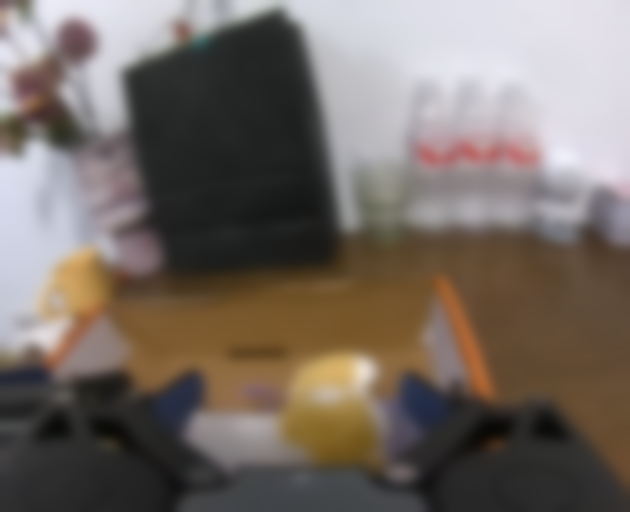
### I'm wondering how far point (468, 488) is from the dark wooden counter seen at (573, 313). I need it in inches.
about 13.5 inches

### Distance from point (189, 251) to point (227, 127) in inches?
about 7.5 inches

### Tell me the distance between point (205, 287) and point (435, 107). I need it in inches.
about 15.9 inches

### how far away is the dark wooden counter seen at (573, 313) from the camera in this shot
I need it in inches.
about 10.9 inches

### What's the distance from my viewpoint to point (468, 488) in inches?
about 1.7 inches

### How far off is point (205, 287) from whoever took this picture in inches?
about 17.8 inches

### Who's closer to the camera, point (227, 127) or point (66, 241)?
point (227, 127)

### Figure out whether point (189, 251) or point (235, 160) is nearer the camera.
point (235, 160)

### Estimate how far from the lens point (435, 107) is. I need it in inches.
about 15.8 inches

